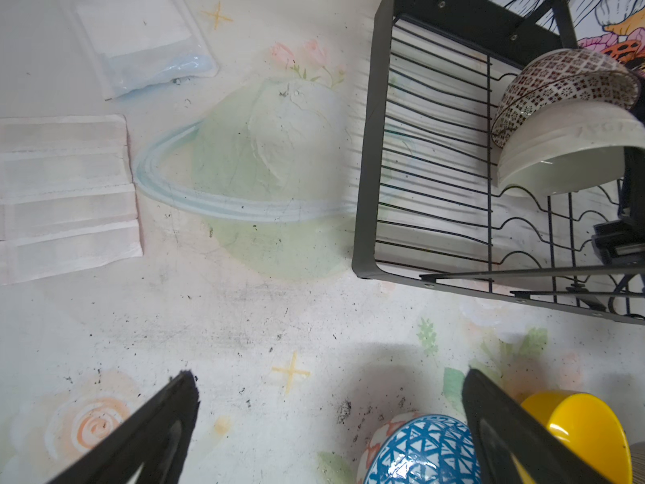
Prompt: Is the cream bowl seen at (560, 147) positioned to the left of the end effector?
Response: No.

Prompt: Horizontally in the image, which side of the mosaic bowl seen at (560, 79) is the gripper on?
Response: Left.

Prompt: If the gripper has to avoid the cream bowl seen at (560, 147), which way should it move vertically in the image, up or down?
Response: Down.

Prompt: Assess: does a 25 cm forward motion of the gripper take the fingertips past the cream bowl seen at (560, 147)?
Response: Yes.

